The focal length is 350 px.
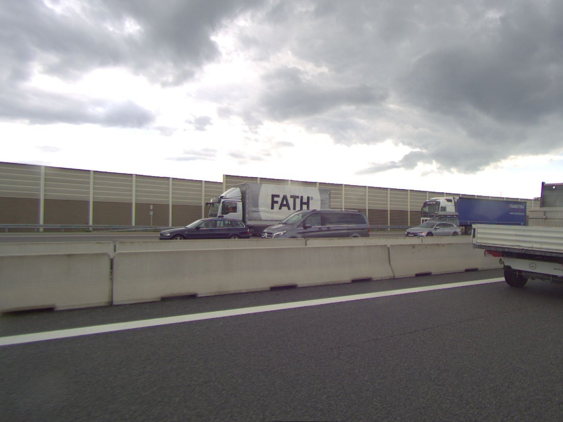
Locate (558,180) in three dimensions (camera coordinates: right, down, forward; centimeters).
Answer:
(542, -58, 644)

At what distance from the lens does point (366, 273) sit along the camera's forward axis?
26.0 feet

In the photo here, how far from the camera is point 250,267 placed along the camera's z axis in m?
6.83

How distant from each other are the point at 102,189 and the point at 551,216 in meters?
39.4

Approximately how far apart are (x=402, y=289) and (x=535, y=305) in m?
2.24

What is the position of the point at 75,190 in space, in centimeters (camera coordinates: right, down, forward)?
(-2046, -196, 3601)

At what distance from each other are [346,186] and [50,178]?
32.6 meters

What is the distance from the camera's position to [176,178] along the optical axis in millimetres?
42065

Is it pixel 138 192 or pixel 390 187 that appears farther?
pixel 390 187

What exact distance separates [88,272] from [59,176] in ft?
116

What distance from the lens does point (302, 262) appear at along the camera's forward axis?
7.31 meters

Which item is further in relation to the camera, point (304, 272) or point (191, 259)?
point (304, 272)

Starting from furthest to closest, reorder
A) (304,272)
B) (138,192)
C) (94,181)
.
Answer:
(138,192)
(94,181)
(304,272)

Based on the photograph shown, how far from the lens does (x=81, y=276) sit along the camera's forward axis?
18.2 ft

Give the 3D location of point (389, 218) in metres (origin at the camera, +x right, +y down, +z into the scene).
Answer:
(15.53, 1.11, 48.80)

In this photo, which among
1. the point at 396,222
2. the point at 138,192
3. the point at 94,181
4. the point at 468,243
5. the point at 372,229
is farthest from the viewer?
the point at 396,222

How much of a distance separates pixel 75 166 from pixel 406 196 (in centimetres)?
4183

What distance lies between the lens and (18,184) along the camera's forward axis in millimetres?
33433

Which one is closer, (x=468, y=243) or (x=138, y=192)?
(x=468, y=243)

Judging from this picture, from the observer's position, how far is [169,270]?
6127 mm

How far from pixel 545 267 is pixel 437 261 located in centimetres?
158

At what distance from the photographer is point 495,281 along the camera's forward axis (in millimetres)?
5065

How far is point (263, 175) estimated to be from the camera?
4040 centimetres
